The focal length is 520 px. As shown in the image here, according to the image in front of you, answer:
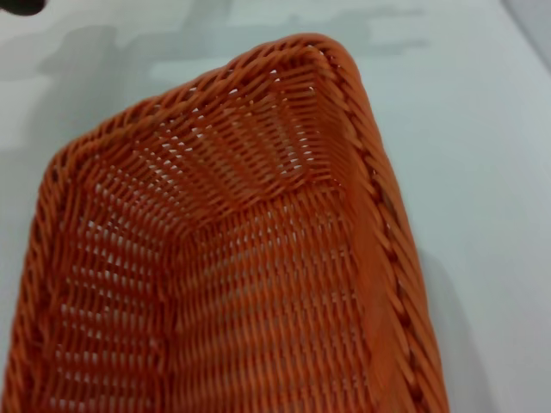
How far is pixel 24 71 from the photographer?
56.9 cm

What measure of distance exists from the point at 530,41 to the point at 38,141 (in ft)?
1.648

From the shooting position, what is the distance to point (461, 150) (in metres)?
0.457

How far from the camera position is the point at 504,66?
0.523m

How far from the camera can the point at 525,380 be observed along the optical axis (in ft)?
1.099

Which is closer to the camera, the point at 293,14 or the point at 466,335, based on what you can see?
the point at 466,335

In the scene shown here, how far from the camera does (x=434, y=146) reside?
1.515 ft

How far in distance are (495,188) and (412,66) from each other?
16.9 cm

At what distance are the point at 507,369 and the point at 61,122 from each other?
44.6cm

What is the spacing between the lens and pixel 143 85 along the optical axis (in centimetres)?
54.3

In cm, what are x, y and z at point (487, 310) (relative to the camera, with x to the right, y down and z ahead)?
(14.4, 7.2, 36.7)

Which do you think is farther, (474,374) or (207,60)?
(207,60)

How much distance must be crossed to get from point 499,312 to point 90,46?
50.1 cm

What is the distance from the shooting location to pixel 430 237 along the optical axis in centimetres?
40.7

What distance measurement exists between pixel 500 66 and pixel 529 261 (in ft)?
0.755

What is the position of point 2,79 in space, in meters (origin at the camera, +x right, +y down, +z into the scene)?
(-0.300, -0.138, 0.565)

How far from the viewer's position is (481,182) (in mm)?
434

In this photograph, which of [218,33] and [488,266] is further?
[218,33]

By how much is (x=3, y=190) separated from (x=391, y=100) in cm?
36.6

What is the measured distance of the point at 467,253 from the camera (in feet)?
1.299

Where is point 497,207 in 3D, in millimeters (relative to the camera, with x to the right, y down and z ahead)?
(172, 0, 418)
